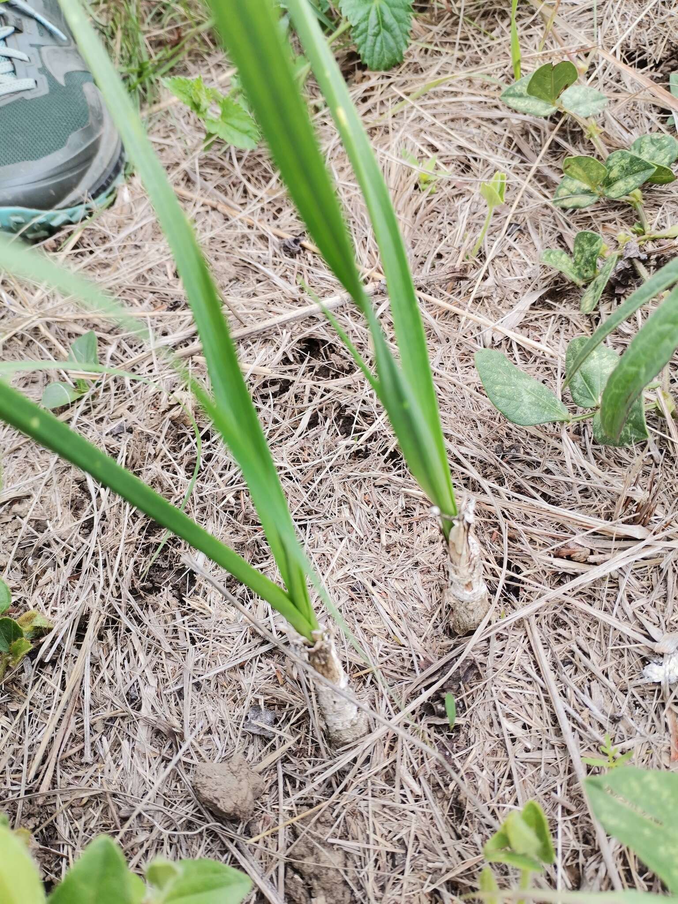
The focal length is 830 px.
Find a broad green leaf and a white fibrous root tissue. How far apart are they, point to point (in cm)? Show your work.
Broad green leaf: pixel (517, 391), depth ≈ 40.7 cm
White fibrous root tissue: pixel (466, 572), depth ≈ 36.0 cm
Offset in the image plane ≈ 8.8 cm
Depth offset = 40.7 - 36.0 = 4.7 cm
Distance = √(offset in the image plane² + depth offset²) = √(8.8² + 4.7²) = 10.0 cm
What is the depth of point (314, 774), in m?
0.371
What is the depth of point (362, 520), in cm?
42.8
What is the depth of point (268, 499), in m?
0.297
